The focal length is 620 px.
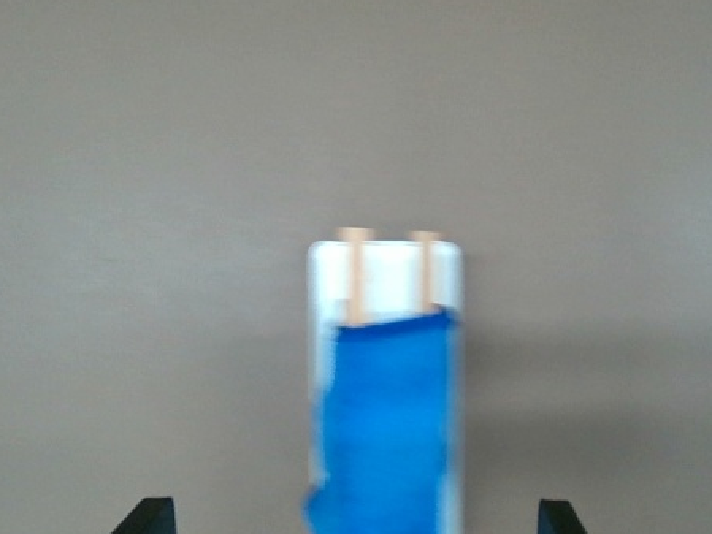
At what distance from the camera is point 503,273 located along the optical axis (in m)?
0.47

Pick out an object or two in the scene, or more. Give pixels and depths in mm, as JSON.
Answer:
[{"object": "towel", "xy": [386, 449], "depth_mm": 335}, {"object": "tray", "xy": [382, 260], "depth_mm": 420}]

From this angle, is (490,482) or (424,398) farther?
(490,482)

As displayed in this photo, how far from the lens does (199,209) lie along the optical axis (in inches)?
18.96

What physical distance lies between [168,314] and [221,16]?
23.3 centimetres

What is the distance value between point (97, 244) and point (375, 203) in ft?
0.70

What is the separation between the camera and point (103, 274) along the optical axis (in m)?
0.48

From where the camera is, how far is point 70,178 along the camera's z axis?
0.49 m

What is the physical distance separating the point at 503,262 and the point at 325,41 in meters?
0.22

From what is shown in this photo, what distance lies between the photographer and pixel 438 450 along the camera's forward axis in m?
0.35

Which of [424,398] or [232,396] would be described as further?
[232,396]

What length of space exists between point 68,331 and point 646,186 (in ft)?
1.51

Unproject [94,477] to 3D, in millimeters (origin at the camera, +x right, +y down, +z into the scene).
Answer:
(-199, 161, 471)

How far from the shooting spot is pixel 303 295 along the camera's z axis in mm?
474

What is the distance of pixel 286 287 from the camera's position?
0.47m

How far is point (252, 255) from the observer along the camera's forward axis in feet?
1.57

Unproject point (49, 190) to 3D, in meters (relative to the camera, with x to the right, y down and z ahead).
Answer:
(-0.233, -0.057, 0.487)

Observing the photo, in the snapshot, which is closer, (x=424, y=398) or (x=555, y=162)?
(x=424, y=398)
